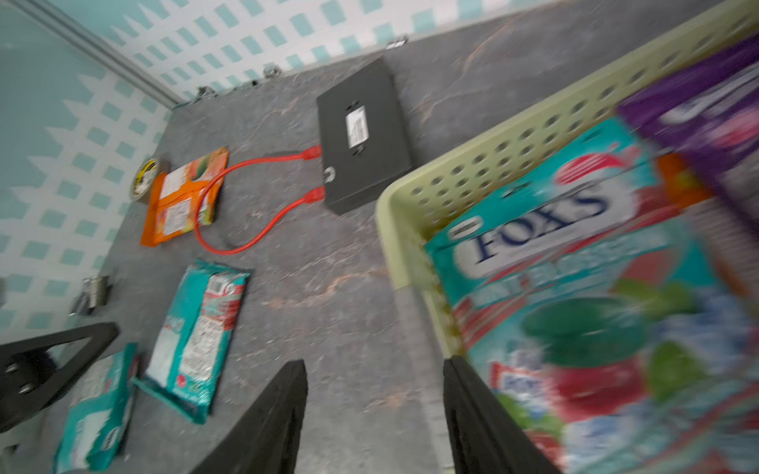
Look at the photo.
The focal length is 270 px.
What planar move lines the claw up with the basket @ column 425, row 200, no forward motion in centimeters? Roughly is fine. 4 right; 2 up
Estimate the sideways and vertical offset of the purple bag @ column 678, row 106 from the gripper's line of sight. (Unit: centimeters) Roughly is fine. 16 right; 8 up
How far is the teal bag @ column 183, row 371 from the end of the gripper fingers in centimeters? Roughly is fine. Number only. 33
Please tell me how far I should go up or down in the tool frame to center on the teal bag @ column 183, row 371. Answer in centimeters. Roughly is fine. 19 down
